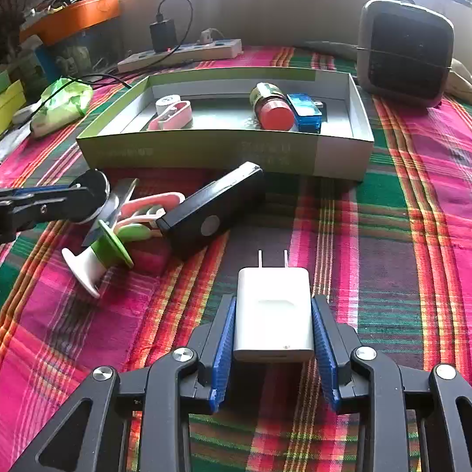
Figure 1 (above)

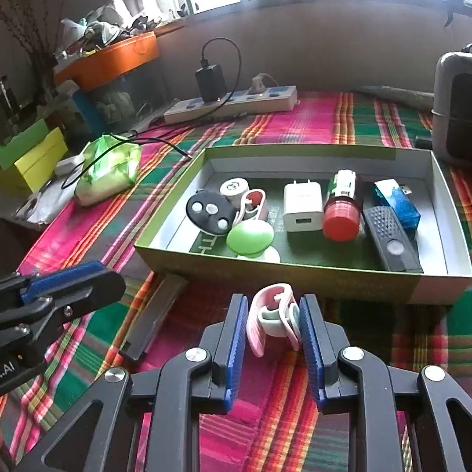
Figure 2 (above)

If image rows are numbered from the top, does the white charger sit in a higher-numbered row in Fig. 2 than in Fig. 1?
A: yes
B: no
B

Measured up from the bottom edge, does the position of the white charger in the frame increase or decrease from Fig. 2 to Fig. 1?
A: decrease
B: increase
A

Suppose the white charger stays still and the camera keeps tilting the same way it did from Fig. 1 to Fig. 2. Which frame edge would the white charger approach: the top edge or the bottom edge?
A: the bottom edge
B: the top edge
B

